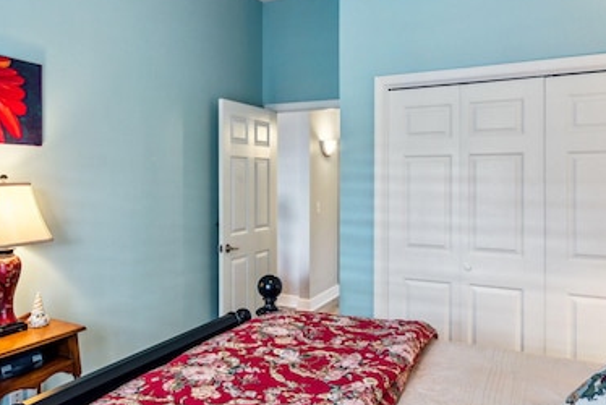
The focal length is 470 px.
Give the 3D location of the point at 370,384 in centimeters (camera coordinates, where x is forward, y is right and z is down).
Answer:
(129, 18, 49)

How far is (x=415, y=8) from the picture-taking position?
289 cm

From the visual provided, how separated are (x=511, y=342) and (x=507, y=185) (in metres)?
0.89

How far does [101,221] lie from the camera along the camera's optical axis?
2.53m

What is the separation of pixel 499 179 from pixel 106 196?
2.23 metres

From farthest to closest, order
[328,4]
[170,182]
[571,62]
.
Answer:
[328,4] > [170,182] > [571,62]

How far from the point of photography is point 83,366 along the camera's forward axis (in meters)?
2.48

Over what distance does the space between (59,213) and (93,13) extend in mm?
1097

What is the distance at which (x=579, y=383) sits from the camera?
4.96 feet

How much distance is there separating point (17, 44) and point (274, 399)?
1948 mm

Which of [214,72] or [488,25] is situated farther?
[214,72]

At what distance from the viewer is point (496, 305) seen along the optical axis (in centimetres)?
278

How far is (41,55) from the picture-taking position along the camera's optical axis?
219 centimetres

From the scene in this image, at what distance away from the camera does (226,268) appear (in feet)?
11.4

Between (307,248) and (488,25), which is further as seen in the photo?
(307,248)

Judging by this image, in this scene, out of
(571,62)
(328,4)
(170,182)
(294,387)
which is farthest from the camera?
(328,4)

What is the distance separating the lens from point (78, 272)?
241 centimetres

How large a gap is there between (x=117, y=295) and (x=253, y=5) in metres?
2.67

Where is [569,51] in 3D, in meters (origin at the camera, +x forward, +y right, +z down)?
(2.57, 1.41, -0.81)

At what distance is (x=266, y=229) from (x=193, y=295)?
37.2 inches

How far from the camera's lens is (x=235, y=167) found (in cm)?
354

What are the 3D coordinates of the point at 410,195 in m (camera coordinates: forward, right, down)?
(2.93, 0.66, -0.05)
